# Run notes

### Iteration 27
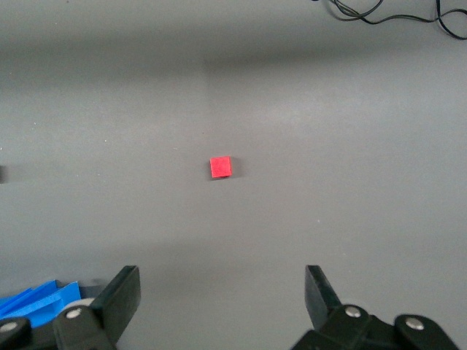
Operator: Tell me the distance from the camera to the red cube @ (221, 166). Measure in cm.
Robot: Approx. 53 centimetres
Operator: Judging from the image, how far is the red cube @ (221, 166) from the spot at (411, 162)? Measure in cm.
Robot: Approx. 38 centimetres
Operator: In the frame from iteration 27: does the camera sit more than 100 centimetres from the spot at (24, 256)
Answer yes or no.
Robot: No
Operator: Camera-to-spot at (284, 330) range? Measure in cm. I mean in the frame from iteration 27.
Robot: Approx. 58 centimetres

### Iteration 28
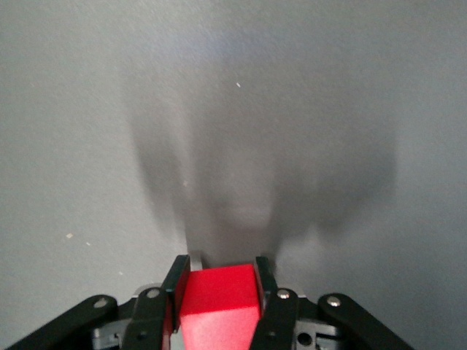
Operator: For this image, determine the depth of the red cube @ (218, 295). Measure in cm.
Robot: Approx. 13 centimetres
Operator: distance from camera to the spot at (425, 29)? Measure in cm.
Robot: Approx. 14 centimetres

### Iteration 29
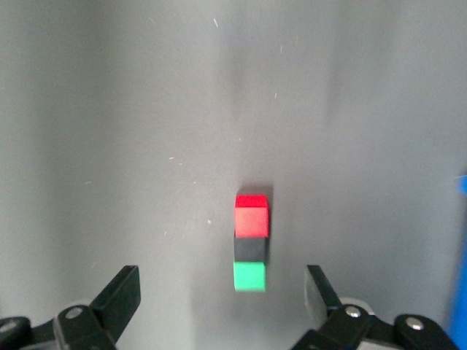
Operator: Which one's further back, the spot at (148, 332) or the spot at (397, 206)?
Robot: The spot at (148, 332)
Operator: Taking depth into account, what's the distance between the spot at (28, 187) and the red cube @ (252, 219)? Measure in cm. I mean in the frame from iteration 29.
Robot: Approx. 27 centimetres
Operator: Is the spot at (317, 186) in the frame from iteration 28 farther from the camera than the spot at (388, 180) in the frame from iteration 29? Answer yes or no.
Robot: No
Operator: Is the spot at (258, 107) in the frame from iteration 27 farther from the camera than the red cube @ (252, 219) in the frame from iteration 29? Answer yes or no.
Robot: Yes
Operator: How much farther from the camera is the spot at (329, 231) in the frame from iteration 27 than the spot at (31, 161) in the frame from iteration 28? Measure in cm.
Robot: 40 centimetres
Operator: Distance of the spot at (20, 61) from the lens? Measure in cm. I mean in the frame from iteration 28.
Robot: Approx. 15 centimetres
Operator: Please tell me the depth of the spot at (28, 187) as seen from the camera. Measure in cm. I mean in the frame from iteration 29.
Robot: Approx. 33 centimetres
